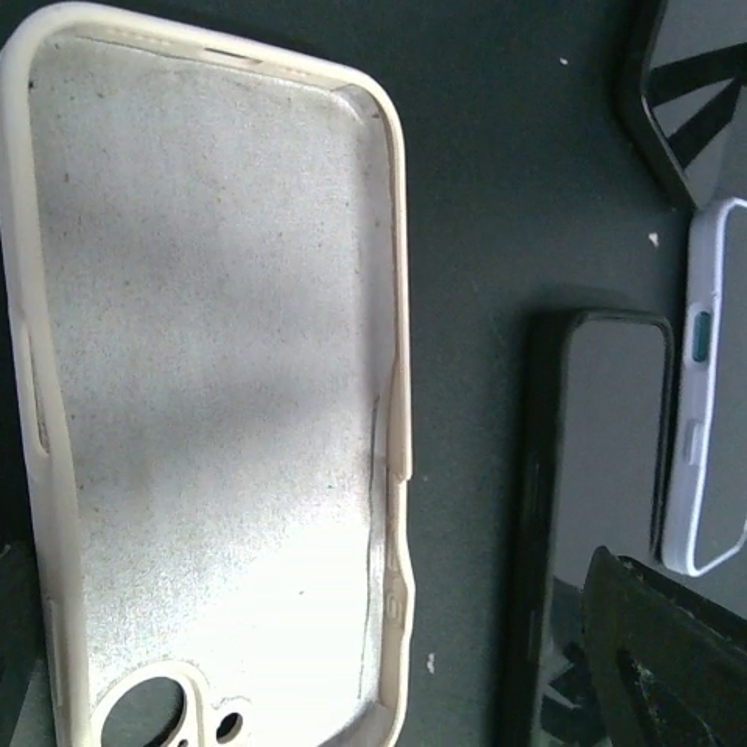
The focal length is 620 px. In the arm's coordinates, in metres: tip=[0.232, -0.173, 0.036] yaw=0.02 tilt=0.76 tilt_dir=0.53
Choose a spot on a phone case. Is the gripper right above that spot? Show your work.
Phone case: at (203, 182)
Going straight down, the gripper lands at: (225, 543)
Offset right in the picture ~ -0.005 m
Offset up in the picture ~ 0.065 m
Picture right, in the arm's axes = (cos(yaw), sin(yaw)) = (cos(0.02), sin(0.02)) = (1.000, 0.020)
Picture up, in the arm's axes = (-sin(yaw), cos(yaw)) = (-0.020, 1.000)
Move = offset right * picture right + offset up * picture up = -0.005 * (1.000, 0.020) + 0.065 * (-0.020, 1.000) = (-0.006, 0.065) m
New position = tip + move = (0.232, -0.173) + (-0.006, 0.065) = (0.226, -0.108) m
Distance to move = sqrt((-0.006)**2 + 0.065**2) = 0.065 m
Lined up (within 0.02 m)? 0.065 >= 0.02, so no
